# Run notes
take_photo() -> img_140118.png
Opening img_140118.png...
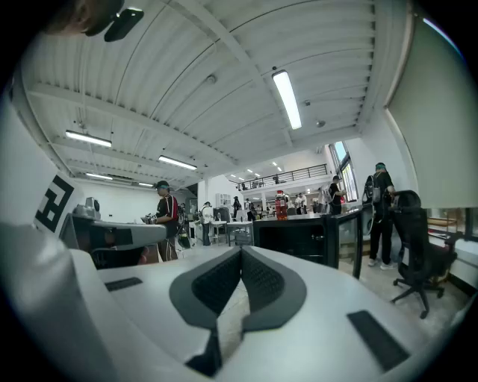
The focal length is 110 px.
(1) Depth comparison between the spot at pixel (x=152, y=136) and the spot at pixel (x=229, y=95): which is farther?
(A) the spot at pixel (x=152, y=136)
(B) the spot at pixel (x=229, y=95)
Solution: (A)
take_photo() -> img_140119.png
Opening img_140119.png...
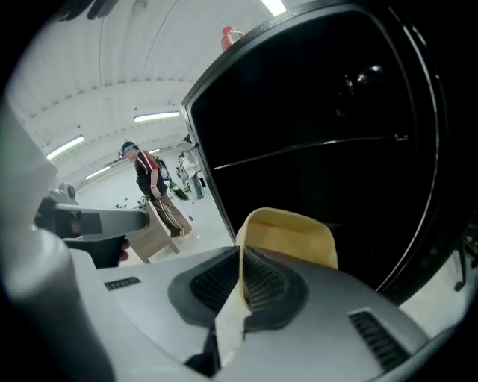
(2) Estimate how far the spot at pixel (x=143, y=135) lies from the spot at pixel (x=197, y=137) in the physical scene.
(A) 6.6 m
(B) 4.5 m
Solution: (B)
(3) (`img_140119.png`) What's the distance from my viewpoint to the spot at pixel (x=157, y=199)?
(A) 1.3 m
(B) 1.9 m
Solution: (A)
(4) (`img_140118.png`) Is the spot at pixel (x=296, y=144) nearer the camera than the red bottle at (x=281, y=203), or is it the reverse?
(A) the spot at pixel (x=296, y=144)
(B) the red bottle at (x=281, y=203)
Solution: (B)
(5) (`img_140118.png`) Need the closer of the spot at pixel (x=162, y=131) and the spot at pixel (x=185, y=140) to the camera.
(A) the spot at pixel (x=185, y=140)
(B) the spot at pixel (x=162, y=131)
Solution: (B)
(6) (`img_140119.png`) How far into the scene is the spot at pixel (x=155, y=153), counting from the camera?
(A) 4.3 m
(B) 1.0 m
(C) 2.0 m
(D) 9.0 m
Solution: (A)
